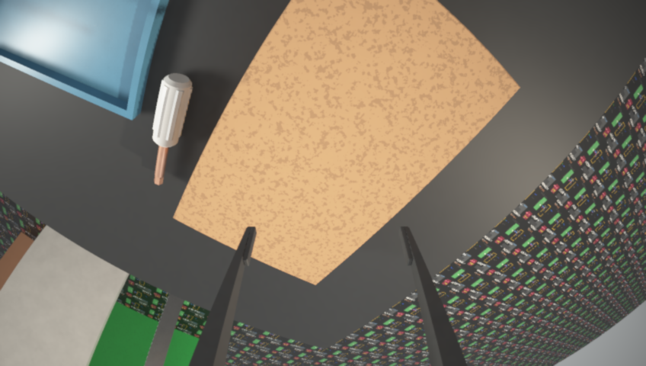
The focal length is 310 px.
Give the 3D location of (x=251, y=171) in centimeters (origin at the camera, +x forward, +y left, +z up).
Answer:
(20.7, 4.8, 0.7)

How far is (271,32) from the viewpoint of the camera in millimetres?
154

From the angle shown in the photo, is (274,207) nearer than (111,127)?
Yes

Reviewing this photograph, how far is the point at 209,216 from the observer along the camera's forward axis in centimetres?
23.2

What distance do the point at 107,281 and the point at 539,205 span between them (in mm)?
2028

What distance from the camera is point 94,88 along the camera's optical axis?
224 millimetres

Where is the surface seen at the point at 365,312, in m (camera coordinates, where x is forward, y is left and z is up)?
(0.417, -0.060, -0.185)

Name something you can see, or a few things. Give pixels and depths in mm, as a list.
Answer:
- box (340, 128): 188 mm
- screwdriver (170, 117): 223 mm

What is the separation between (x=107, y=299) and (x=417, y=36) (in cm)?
148.6

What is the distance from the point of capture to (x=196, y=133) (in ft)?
0.842

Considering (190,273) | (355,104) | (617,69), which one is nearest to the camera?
(355,104)

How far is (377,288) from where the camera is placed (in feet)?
1.253

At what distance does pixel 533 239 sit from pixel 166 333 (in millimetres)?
1840

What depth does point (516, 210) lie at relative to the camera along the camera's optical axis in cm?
123.6

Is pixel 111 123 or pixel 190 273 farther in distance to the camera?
pixel 190 273

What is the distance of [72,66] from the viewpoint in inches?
8.25

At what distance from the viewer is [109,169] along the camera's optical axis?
280 millimetres

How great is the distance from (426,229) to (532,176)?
13.0 cm
